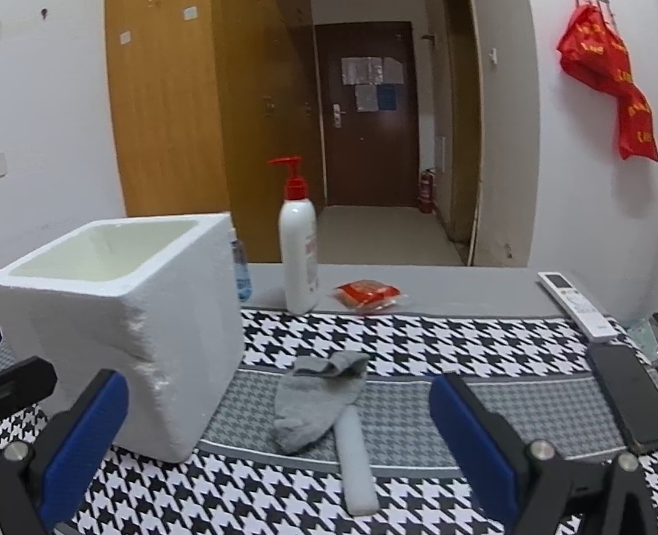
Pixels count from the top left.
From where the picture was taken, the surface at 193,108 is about 54 inches away.
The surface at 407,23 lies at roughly 124 inches from the camera.
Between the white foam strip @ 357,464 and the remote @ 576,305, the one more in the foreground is the white foam strip.
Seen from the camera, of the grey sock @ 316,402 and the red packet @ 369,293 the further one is the red packet.
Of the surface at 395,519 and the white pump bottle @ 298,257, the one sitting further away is the white pump bottle @ 298,257.
